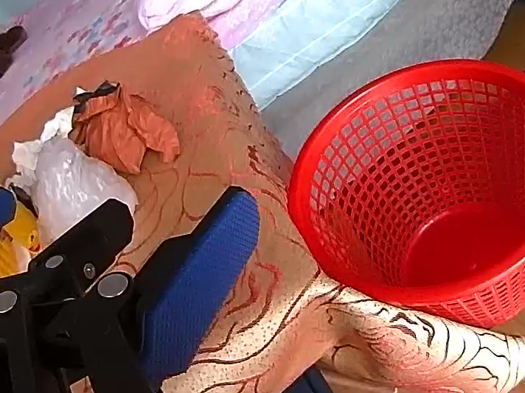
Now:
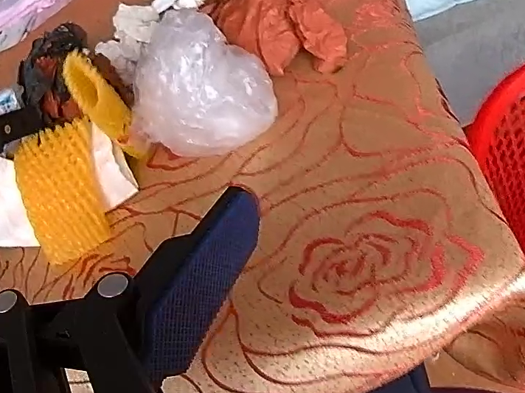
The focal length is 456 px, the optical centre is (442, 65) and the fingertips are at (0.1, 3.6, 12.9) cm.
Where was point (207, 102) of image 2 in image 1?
[81, 204]
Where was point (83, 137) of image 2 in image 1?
[9, 254]
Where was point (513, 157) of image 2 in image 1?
[349, 192]
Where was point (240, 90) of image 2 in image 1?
[97, 189]
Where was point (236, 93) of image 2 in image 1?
[97, 192]
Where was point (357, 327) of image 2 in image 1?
[210, 344]
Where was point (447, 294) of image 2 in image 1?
[263, 306]
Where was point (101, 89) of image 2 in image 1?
[17, 209]
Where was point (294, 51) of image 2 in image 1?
[142, 151]
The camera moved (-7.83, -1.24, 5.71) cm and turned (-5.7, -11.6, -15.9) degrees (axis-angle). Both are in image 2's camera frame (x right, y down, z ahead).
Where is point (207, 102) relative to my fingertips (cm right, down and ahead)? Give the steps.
In image 1: (81, 204)
Lens distortion: too large to triangulate
Depth: about 20.2 cm
Right of the camera: about -11.5 cm
Down from the camera: about 1.8 cm
Offset = (right, down, depth) - fingertips = (-11.5, 1.8, 20.2) - (0.1, 3.6, 12.9) = (-11.6, -1.8, 7.3) cm
Between the fingers? no
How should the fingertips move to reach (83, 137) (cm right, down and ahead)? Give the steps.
In image 1: (9, 254)
Lens distortion: too large to triangulate
Depth: about 20.4 cm
Right of the camera: about -21.2 cm
Down from the camera: about 4.3 cm
Offset = (right, down, depth) - fingertips = (-21.2, 4.3, 20.4) - (0.1, 3.6, 12.9) = (-21.3, 0.7, 7.5) cm
Between the fingers? no
